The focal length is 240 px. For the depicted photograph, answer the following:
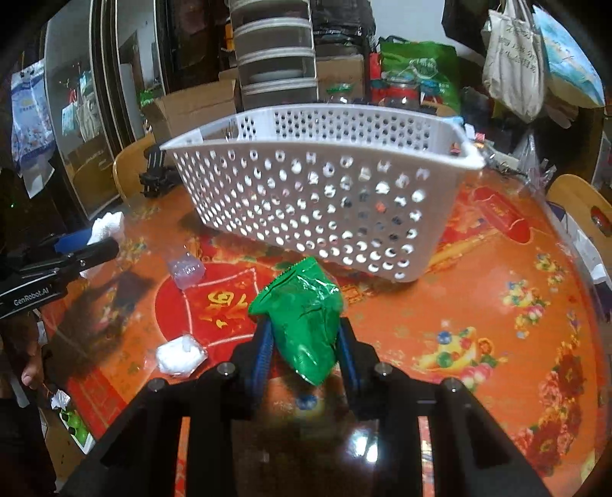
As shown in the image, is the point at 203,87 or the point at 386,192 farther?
the point at 203,87

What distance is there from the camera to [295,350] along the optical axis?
0.11 metres

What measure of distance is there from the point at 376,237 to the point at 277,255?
0.11m

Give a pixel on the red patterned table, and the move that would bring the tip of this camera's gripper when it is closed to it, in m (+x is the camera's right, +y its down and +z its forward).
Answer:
(497,306), offset (0.185, 0.006, 0.036)

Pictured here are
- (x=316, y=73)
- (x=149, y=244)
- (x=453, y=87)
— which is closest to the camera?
(x=149, y=244)

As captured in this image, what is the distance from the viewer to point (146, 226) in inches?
12.74

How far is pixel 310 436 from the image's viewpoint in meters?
0.12

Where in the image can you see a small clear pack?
(186, 270)

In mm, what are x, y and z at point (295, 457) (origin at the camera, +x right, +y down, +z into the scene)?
(-5, 122, 110)

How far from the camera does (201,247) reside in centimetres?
26.6

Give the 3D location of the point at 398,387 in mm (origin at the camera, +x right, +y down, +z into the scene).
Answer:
(30, 40, 63)

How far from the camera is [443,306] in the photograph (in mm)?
177

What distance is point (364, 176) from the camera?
0.13 metres

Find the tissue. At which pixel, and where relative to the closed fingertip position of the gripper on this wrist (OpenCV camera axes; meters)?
(108, 226), offset (-0.162, -0.067, 0.014)

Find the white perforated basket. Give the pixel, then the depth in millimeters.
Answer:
(325, 191), 151 millimeters

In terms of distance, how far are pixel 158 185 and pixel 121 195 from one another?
0.24m

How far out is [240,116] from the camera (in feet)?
0.96

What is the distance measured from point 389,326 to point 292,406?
0.313ft

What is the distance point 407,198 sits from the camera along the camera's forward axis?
5.06 inches

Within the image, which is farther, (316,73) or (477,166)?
(316,73)

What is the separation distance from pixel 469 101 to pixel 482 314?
1.12 metres
